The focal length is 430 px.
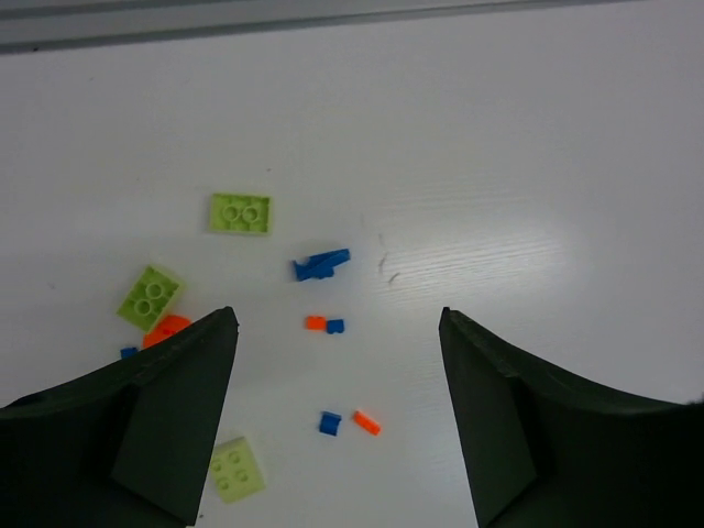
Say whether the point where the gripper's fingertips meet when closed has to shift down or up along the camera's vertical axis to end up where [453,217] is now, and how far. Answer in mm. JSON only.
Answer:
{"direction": "up", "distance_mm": 61}

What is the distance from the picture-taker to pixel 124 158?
36.0 cm

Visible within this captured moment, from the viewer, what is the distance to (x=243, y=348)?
1.205ft

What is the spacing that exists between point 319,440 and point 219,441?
8.5cm

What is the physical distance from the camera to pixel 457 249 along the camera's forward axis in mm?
387

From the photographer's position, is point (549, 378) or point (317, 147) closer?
point (549, 378)

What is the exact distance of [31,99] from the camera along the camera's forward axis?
354 mm

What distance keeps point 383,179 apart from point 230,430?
0.831 feet

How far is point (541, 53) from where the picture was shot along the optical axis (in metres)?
0.398

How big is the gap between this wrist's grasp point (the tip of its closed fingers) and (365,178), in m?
0.250

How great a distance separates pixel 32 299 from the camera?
351mm

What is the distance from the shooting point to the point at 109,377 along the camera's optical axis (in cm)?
8.8

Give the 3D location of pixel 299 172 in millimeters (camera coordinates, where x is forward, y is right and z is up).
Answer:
(375, -49, 80)

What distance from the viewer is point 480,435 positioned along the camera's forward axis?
4.13 inches

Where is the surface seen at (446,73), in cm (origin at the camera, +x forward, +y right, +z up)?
(38.9, 8.2, 17.4)

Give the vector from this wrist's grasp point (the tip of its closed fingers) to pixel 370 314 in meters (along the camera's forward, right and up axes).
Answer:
(0.229, 0.019, -0.025)

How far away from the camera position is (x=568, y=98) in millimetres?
399

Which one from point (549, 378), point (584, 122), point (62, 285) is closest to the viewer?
point (549, 378)

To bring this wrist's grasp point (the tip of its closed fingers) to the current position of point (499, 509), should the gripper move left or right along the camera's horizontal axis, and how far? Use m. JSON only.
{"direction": "right", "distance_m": 0.038}

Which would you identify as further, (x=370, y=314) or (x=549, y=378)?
(x=370, y=314)

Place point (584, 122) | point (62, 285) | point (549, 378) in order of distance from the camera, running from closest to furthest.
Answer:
point (549, 378) → point (62, 285) → point (584, 122)

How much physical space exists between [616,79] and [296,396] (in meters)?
0.417

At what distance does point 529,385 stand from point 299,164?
324 millimetres

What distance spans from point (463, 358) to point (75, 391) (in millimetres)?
92

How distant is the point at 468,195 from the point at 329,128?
0.450 feet

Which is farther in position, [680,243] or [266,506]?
[680,243]

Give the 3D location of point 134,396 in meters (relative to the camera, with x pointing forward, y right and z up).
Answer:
(0.081, -0.042, -0.025)
